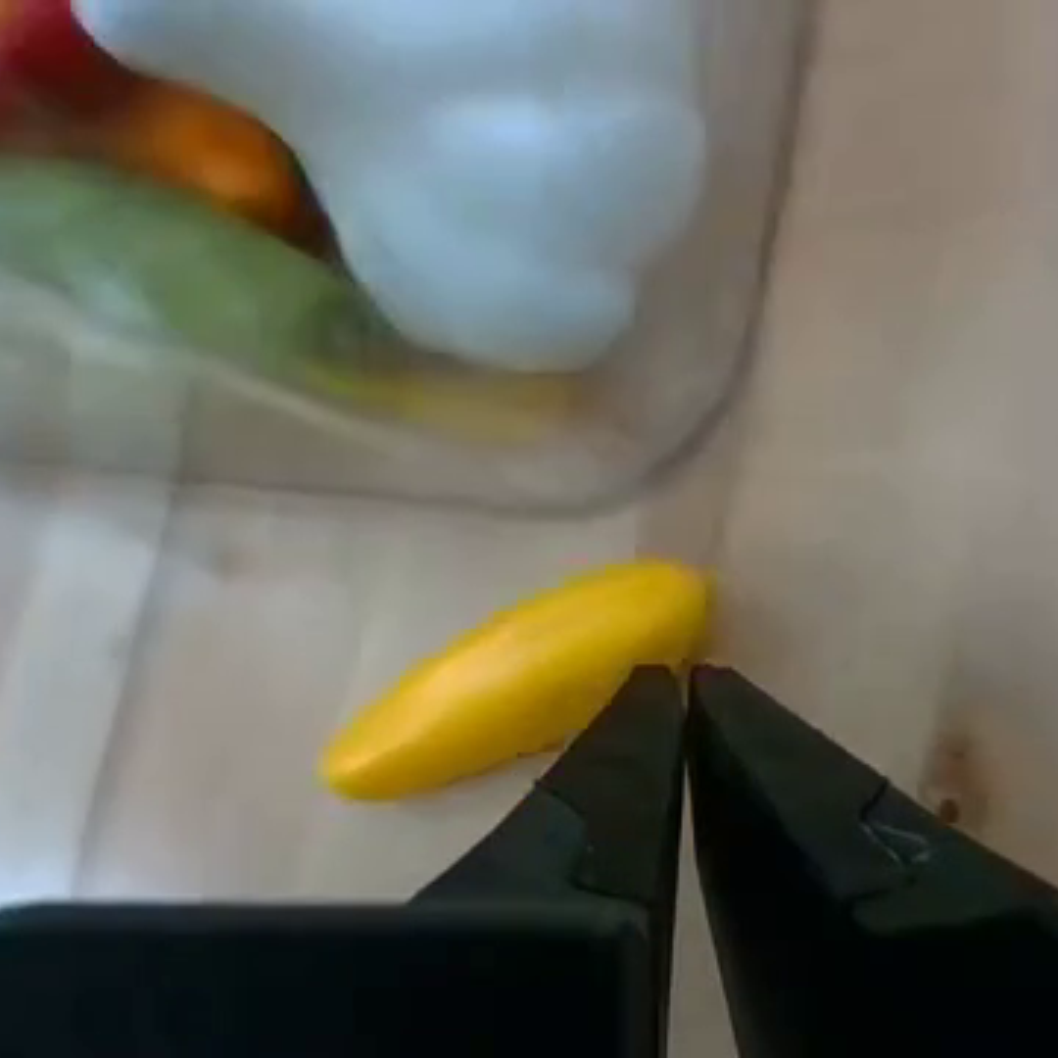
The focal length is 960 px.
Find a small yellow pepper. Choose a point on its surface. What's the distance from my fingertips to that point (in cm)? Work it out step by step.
Where the fingertips would meet: pixel (684, 704), depth ≈ 11.0 cm
Small yellow pepper: pixel (515, 677), depth ≈ 12.3 cm
Ahead = object depth - fingertip depth = 12.3 - 11.0 = 1.3 cm
Right of the fingertips ≈ -2.1 cm
Down from the fingertips ≈ -0.1 cm
Straight-line distance = sqrt(ahead^2 + right^2 + down^2) = sqrt(1.3^2 + (-2.1)^2 + (-0.1)^2) = 2.5 cm
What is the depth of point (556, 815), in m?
0.069
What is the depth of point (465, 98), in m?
0.107
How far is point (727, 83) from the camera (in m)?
0.145
